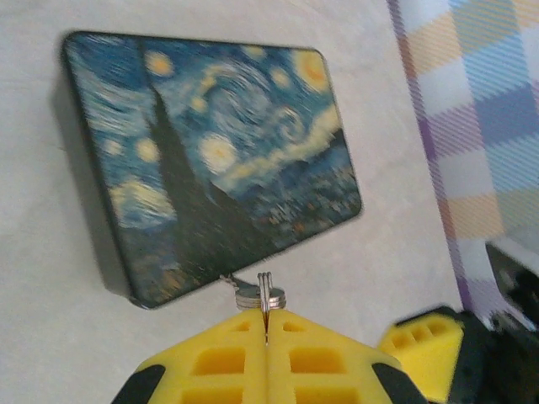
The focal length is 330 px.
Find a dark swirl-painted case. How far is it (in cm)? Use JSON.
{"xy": [216, 149], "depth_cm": 24.7}
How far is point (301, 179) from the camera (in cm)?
29.7
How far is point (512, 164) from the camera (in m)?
0.59
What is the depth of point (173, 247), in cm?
21.7
